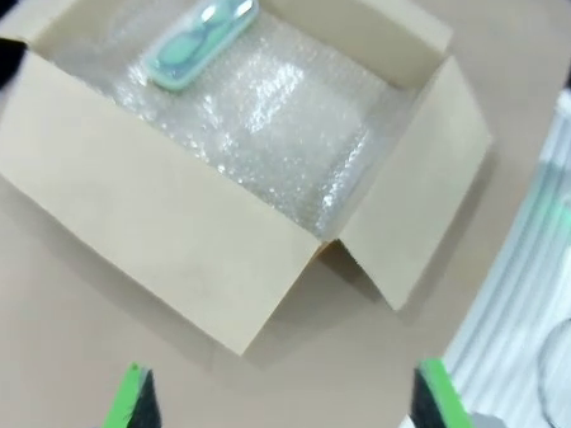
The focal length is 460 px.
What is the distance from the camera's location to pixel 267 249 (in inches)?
14.90

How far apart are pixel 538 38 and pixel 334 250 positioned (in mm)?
509

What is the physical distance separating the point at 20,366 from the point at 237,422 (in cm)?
22.9

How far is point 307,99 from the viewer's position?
20.43 inches

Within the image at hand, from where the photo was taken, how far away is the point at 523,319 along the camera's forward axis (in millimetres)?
646

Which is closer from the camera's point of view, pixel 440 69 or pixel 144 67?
pixel 440 69

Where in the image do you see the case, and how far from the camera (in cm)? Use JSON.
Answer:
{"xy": [198, 37], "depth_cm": 49.2}

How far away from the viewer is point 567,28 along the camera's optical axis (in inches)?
26.01

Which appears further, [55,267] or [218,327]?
[55,267]

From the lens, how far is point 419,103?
43.1 cm

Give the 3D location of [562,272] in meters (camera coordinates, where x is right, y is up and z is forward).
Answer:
(0.475, -0.091, 0.684)

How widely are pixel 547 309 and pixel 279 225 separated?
539 millimetres

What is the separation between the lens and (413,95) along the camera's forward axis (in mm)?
524

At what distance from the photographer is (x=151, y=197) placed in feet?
1.274

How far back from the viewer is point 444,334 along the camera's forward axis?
1.539 feet

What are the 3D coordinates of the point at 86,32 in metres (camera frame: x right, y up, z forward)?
(-0.221, 0.209, 0.461)

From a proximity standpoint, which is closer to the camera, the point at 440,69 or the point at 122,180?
the point at 122,180

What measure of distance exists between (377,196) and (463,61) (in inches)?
12.79
